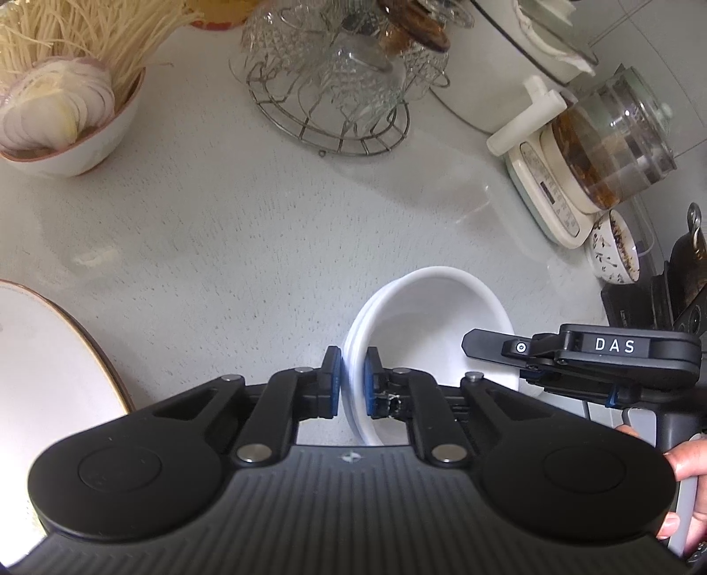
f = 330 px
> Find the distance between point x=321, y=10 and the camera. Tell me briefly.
That's 16.7 cm.
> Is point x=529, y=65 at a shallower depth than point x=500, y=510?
nope
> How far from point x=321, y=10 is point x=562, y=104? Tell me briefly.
Best guess: 24.9 cm.
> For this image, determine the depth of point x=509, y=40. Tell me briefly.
Looks like 25.3 cm.
